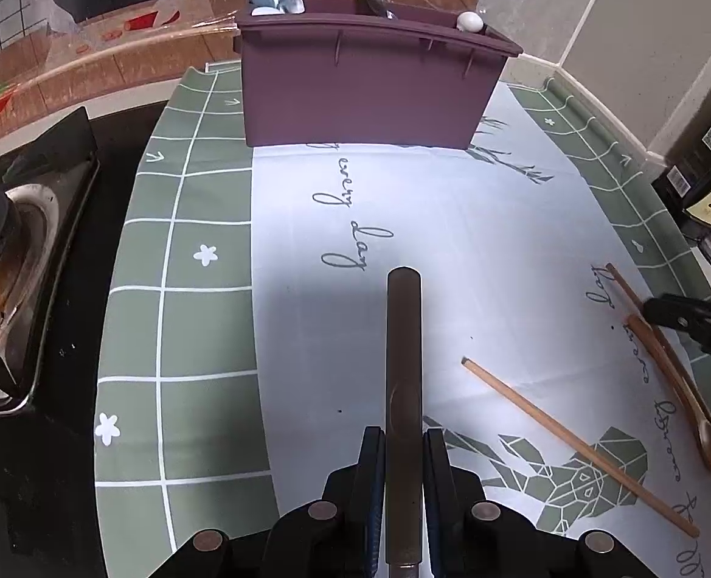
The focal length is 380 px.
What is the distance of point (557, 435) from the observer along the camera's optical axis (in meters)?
0.16

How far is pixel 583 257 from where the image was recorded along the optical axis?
245 mm

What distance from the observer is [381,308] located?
0.641 ft

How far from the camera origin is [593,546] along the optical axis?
0.05 m

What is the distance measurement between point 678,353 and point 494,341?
172 millimetres

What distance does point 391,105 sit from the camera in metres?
0.25

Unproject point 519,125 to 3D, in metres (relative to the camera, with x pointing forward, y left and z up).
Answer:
(0.352, -0.170, 0.185)

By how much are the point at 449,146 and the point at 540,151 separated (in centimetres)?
11.1

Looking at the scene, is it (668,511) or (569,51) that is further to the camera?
(569,51)

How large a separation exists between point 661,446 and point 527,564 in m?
0.20

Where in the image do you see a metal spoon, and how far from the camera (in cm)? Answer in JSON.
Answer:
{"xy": [402, 354], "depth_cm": 12.2}

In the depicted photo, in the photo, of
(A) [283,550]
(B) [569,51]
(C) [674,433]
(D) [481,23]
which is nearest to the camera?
(A) [283,550]

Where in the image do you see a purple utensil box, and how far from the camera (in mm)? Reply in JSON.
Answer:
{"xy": [368, 86], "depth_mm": 236}

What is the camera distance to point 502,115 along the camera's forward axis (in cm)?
35.8

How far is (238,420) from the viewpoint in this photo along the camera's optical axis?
15.1cm

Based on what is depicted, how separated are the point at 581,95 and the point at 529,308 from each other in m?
0.34

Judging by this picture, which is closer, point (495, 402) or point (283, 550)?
point (283, 550)

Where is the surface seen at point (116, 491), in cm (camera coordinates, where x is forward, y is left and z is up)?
(12.0, 10.7, -8.1)

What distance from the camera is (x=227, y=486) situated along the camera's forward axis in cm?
13.4
